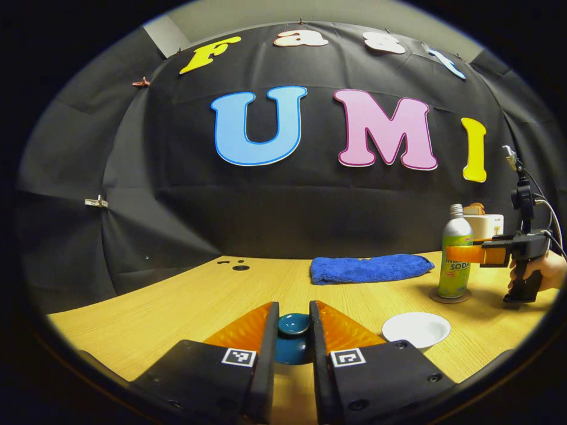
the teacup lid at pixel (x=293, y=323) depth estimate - 109 mm.
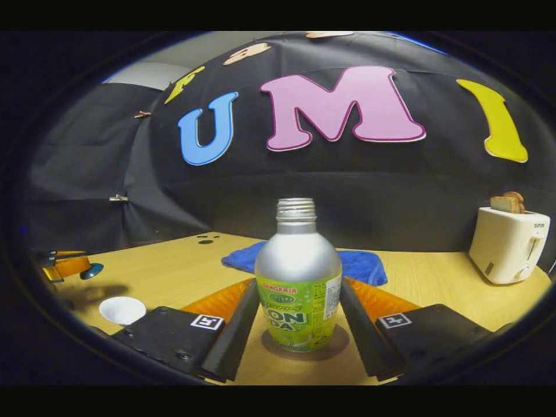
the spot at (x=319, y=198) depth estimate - 434 mm.
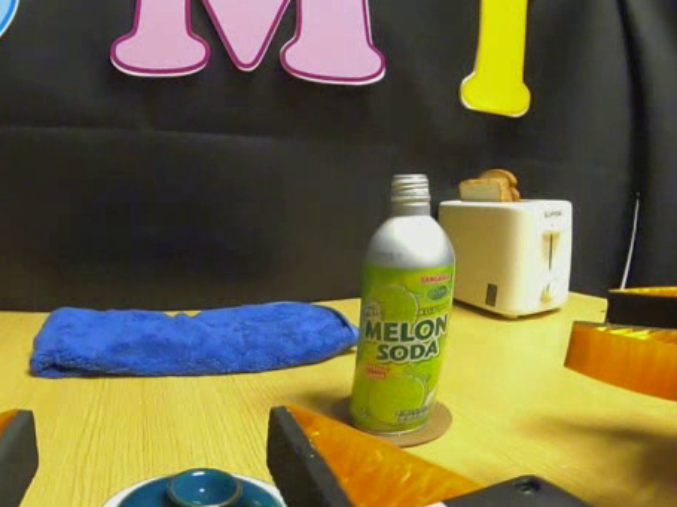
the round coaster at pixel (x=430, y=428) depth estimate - 333 mm.
